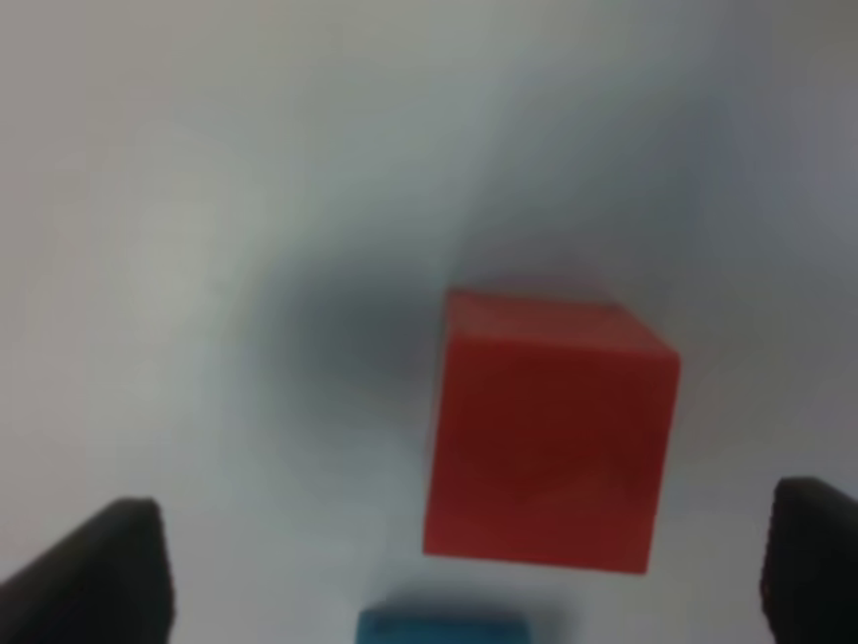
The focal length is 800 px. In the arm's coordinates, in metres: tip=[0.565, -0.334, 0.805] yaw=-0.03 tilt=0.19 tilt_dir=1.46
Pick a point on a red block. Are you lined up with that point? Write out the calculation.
Red block: pixel (550, 430)
Where the gripper would land: (454, 505)
Error right in the image ≈ 0.016 m
Error up in the image ≈ 0.011 m
Image right, in the arm's axes = (cos(yaw), sin(yaw)) = (cos(-0.03), sin(-0.03)) = (1.000, -0.030)
Image up, in the arm's axes = (-sin(yaw), cos(yaw)) = (0.030, 1.000)
Move = error right · image right + error up · image up = 0.016 · (1.000, -0.030) + 0.011 · (0.030, 1.000) = (0.016, 0.011) m
Target = tip + move = (0.565, -0.334) + (0.016, 0.011) = (0.581, -0.323) m
Length of the move = √(0.016² + 0.011²) = 0.019 m
Lined up (within 0.02 m)? 0.019 < 0.02, so yes
